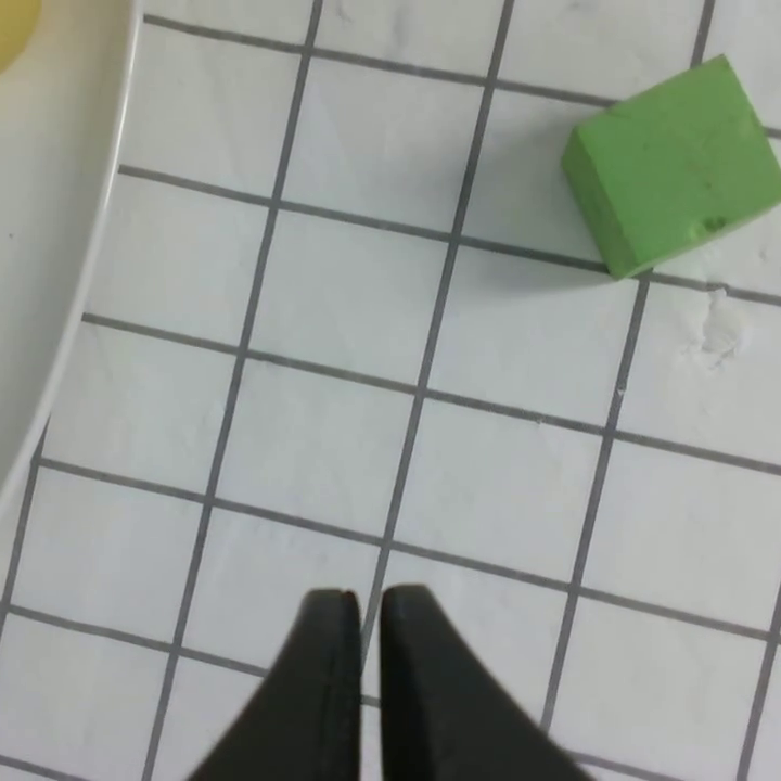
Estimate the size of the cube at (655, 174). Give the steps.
Real size ≈ 4.2 cm
Opposite edges: (582, 210), (760, 125)
Size in pixels = √((760 - 582)² + (210 - 125)²) = 197 px
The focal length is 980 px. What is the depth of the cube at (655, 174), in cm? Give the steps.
Distance = focal length × real size / size in pixels = 980 × 4.2 / 197 = 20.9 cm
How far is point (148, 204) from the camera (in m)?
0.265
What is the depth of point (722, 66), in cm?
21.1
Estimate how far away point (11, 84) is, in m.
0.264
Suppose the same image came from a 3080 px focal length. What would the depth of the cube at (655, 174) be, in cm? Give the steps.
Distance = focal length × real size / size in pixels = 3080 × 4.2 / 197 = 65.7 cm
